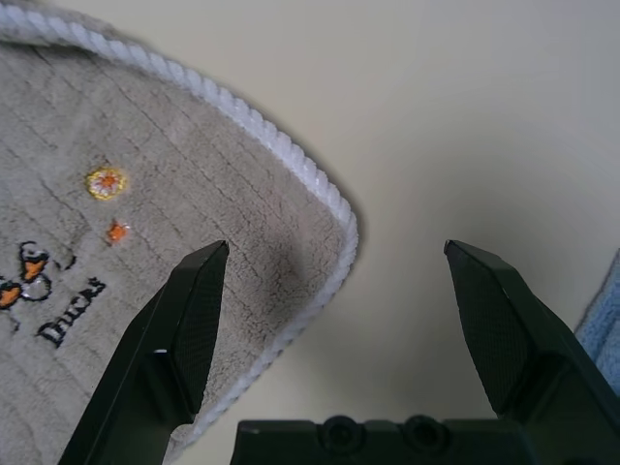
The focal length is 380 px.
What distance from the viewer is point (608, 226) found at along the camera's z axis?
0.161 m

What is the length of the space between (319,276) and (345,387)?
49mm

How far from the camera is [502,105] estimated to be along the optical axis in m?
0.161

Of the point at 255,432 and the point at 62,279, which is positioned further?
the point at 62,279

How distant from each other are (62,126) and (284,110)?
0.090 meters

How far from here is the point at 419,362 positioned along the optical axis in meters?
0.161

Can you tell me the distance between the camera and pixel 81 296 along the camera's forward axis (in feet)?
0.524

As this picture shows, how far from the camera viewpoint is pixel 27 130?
15.3cm

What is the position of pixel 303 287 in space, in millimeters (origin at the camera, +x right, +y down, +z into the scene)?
(0, 23, 158)

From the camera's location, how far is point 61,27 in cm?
14.4

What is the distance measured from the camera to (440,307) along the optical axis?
161 millimetres

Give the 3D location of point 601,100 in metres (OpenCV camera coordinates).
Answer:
(0.126, -0.056, 0.161)

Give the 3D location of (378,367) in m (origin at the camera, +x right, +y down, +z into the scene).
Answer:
(0.031, 0.057, 0.161)

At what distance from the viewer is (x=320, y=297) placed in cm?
15.9

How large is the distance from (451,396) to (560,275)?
0.069m

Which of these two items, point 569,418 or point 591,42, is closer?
point 569,418

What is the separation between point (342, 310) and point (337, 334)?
0.41 inches

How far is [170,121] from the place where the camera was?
15.4 cm

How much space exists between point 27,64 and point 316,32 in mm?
117

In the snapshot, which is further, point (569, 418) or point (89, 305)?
point (89, 305)

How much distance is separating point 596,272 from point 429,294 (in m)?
0.072
